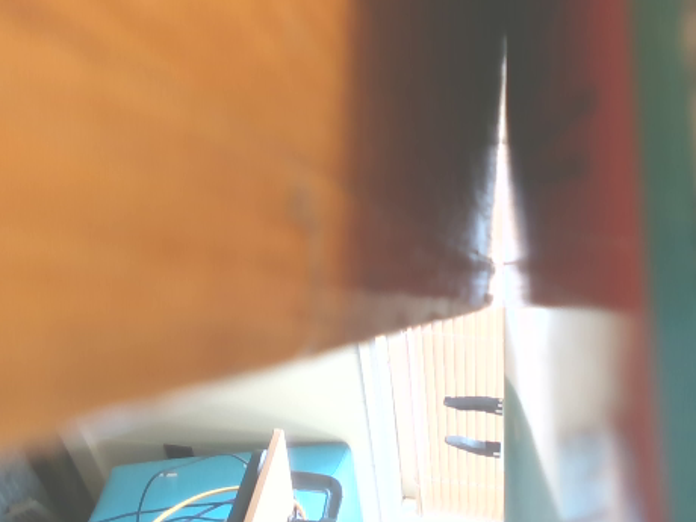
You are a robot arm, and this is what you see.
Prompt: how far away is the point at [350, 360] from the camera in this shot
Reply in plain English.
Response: Around 1.71m.

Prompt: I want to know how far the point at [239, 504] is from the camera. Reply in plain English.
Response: Close to 1.10m.

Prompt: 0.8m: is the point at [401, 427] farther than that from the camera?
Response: Yes.

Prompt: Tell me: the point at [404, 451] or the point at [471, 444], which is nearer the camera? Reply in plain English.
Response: Going with the point at [471, 444].

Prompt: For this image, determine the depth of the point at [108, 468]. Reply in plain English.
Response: The depth is 1.98m.

